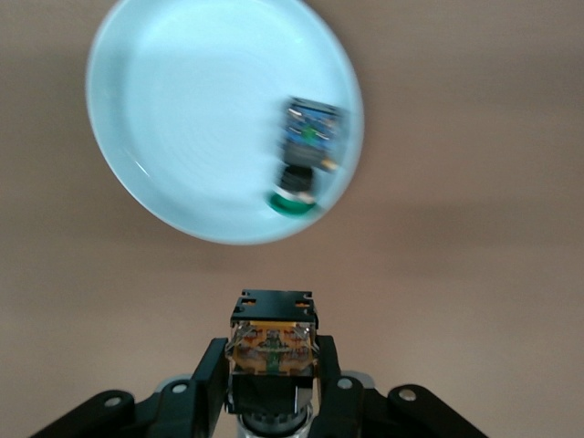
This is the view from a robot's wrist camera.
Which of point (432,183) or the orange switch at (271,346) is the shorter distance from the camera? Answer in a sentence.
The orange switch at (271,346) is in front.
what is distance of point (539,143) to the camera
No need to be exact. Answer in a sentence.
Point (539,143) sits about 25 cm away.
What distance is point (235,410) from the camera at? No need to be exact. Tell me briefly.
Roughly 14 cm.
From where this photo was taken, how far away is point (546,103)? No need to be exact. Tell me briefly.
Around 24 cm.
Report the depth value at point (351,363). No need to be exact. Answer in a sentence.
It's roughly 38 cm from the lens.
